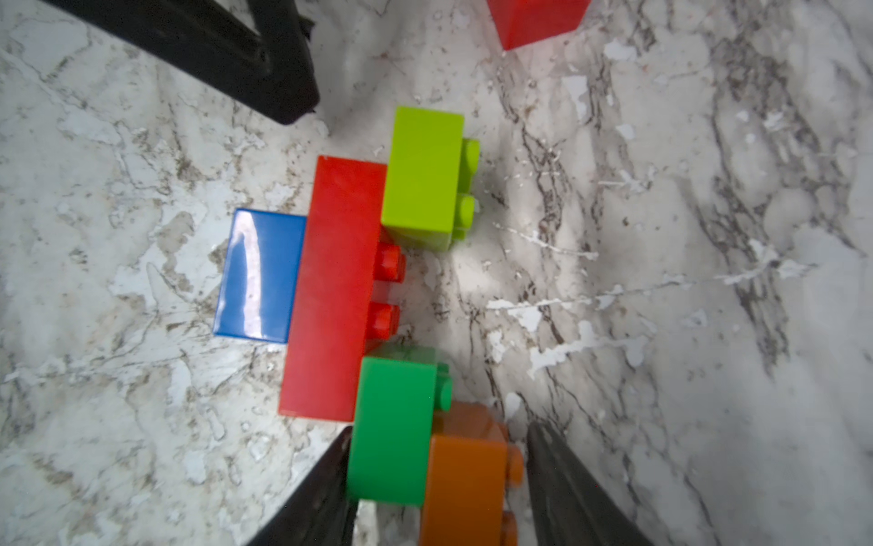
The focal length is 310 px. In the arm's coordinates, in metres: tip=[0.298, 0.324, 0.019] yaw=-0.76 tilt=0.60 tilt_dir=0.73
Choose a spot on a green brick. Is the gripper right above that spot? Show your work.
Green brick: pixel (404, 387)
Spot straight below the gripper: (440, 445)
Offset right in the image ≈ -0.010 m
Offset up in the image ≈ 0.021 m
Image right, in the arm's axes = (cos(yaw), sin(yaw)) = (cos(-0.76), sin(-0.76)) = (0.725, -0.689)
Image up, in the arm's axes = (-sin(yaw), cos(yaw)) = (0.689, 0.725)
Move = offset right × image right + offset up × image up = -0.010 × (0.725, -0.689) + 0.021 × (0.689, 0.725) = (0.007, 0.022) m
Target = tip + move = (0.298, 0.324) + (0.007, 0.022) = (0.305, 0.346) m
Length of the move = √(0.007² + 0.022²) = 0.023 m
Lined up (within 0.02 m)? 0.023 ≥ 0.02, so no
